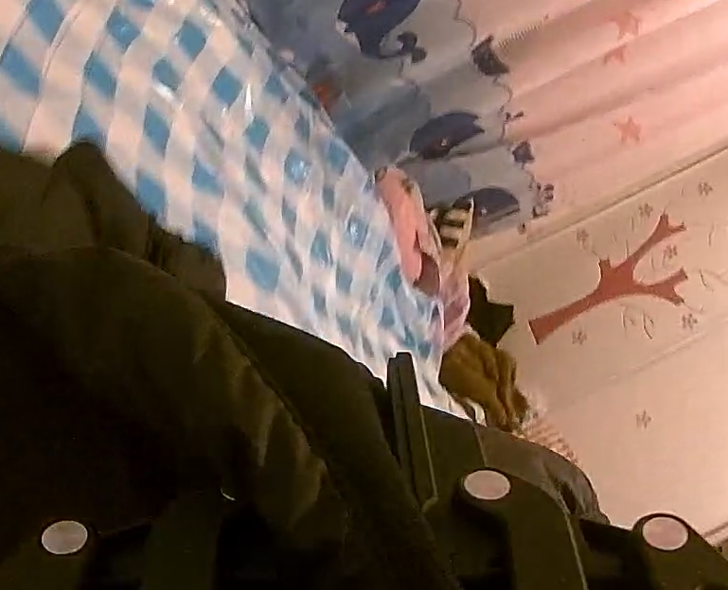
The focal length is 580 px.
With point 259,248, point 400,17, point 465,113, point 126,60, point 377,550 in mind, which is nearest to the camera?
point 377,550

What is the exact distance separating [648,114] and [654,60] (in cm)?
23.4

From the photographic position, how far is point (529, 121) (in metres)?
1.627

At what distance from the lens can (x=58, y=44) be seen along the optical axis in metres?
0.518

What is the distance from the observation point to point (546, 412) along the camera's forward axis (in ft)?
6.426

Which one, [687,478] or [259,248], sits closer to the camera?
[259,248]

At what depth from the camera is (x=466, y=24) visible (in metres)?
1.292

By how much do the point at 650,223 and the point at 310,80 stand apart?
4.814 feet

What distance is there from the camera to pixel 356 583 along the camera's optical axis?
75 millimetres

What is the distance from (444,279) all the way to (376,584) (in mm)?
1513

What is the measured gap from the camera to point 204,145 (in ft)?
2.586

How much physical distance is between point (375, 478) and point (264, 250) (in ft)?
2.542

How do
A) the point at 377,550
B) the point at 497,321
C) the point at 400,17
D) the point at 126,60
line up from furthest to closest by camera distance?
the point at 497,321 → the point at 400,17 → the point at 126,60 → the point at 377,550

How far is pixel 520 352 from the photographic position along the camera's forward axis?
208.3 cm

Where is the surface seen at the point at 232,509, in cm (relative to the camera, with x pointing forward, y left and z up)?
(8.2, 1.9, -3.2)

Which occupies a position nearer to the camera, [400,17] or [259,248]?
[259,248]

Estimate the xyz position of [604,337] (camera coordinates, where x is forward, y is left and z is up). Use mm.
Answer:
(1988, -862, -165)

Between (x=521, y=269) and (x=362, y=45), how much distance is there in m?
1.199

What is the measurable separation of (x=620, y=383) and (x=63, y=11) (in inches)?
76.28

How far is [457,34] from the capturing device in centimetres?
131.3

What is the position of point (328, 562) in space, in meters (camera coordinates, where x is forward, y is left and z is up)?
(0.076, 0.005, -0.038)

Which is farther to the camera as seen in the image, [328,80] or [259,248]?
[328,80]

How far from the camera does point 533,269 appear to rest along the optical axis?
218.9 cm
